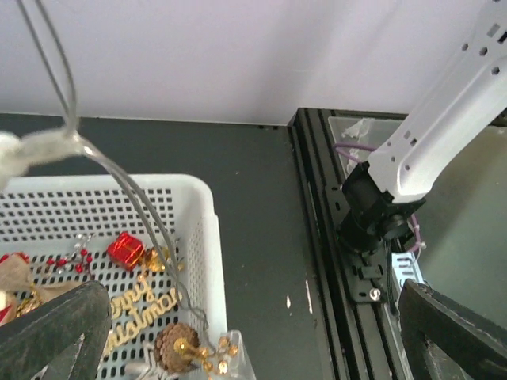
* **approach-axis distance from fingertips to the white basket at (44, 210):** 25 cm
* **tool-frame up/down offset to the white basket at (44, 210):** Down 11 cm
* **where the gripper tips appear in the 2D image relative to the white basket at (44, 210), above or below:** Below
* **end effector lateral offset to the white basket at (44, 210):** Left 26 cm
